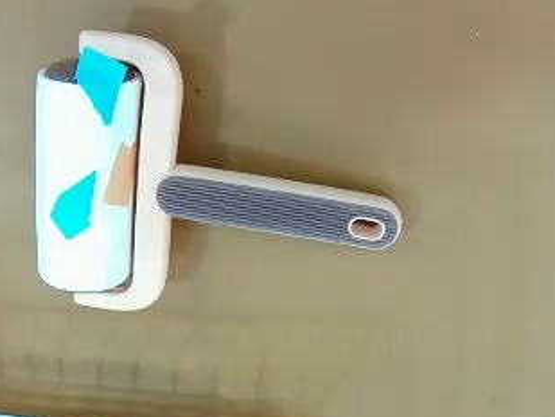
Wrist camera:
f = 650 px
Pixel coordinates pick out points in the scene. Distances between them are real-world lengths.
How long would a straight line from point (135,94) to point (114,189) be?
1.8 inches
What's the depth of point (79,144) in this frame?
11.1 inches
How far does point (135,94) lie from the point of view of this shot?
11.0 inches
Camera distance of point (394,367)?
13.8 inches
How big is the depth gap between point (406,324) and point (114,189)?
1.8 inches
What distance is there between point (20,0) and point (79,144)?
3.8 inches
Camera distance of point (20,0)?
12.2 inches
